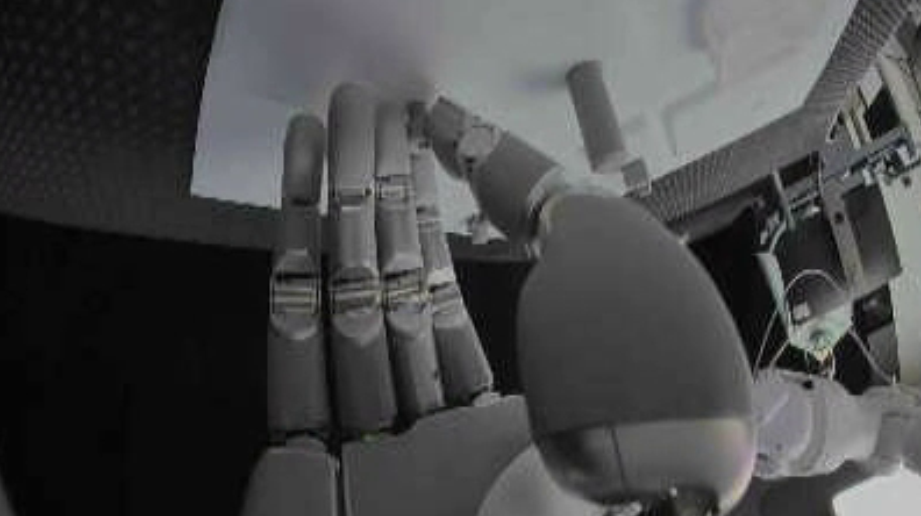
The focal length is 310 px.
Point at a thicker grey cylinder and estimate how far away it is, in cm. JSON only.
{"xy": [601, 129], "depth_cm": 11.8}
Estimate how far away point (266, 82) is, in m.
0.095
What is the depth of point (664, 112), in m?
0.199
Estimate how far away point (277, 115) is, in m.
0.111
